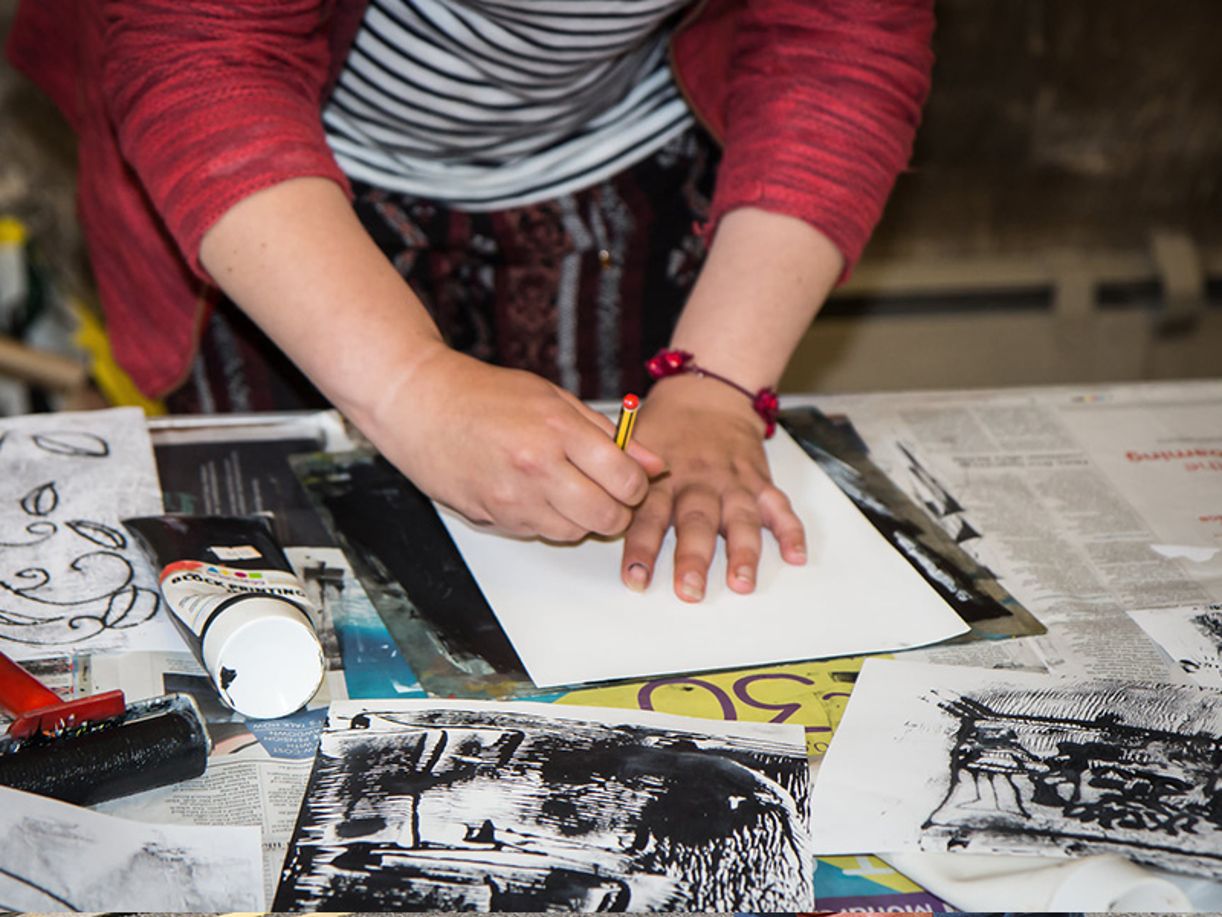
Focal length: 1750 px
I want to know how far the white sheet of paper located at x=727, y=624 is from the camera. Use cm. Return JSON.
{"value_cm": 83.4}
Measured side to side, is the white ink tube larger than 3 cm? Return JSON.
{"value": true}
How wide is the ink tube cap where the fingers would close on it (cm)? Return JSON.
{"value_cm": 5.5}
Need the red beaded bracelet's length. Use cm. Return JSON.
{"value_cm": 7.5}
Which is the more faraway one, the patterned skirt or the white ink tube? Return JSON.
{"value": "patterned skirt"}
